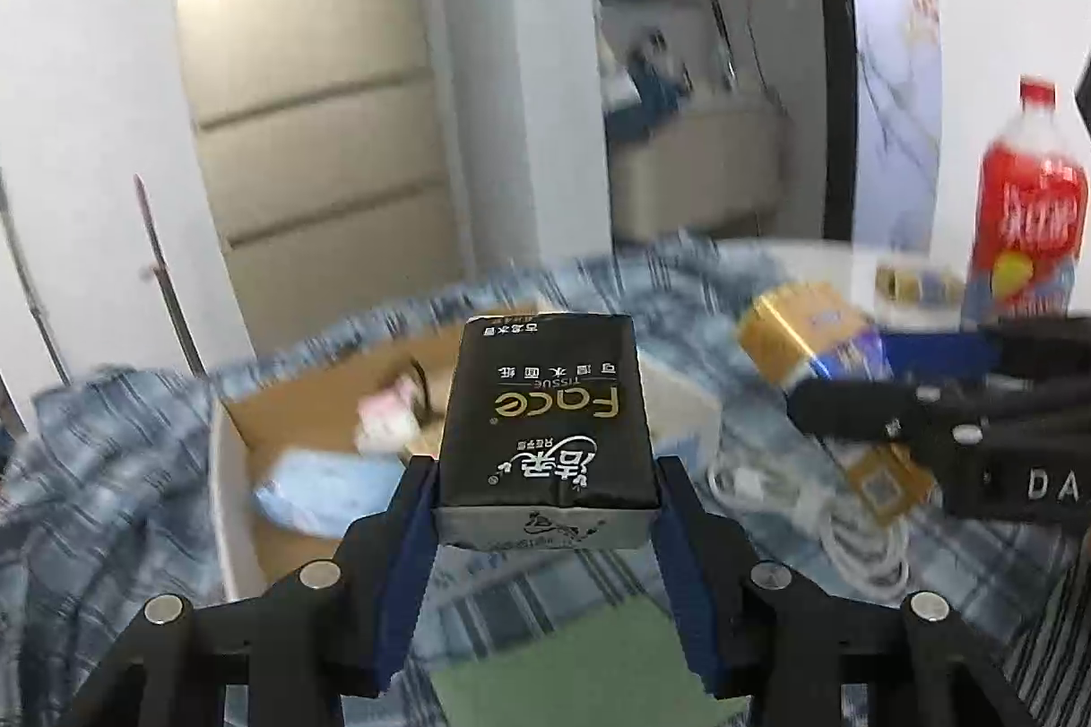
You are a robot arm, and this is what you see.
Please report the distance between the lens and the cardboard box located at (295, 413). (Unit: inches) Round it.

13 in

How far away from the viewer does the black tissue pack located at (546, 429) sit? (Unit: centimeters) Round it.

12 cm

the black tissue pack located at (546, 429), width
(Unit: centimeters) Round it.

5 cm

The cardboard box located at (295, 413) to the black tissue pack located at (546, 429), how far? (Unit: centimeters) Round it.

27 cm

